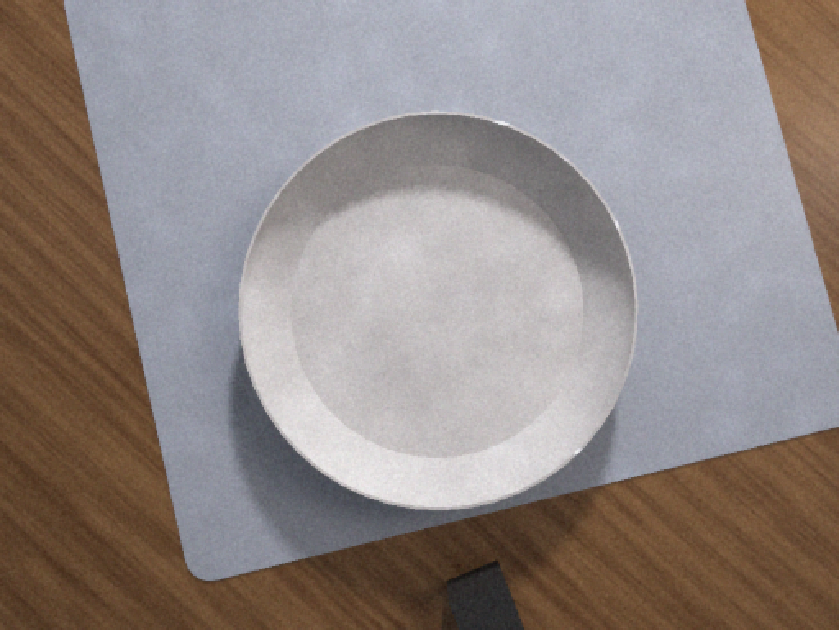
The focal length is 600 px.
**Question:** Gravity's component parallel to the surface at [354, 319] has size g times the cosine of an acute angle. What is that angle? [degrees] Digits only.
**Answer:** 90

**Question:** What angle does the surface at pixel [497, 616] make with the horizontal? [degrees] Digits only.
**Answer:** 0

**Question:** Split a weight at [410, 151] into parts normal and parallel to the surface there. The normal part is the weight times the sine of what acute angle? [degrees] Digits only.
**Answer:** 56

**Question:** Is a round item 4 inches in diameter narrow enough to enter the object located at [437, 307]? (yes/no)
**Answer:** yes

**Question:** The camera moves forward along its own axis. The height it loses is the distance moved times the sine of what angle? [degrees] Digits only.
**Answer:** 87

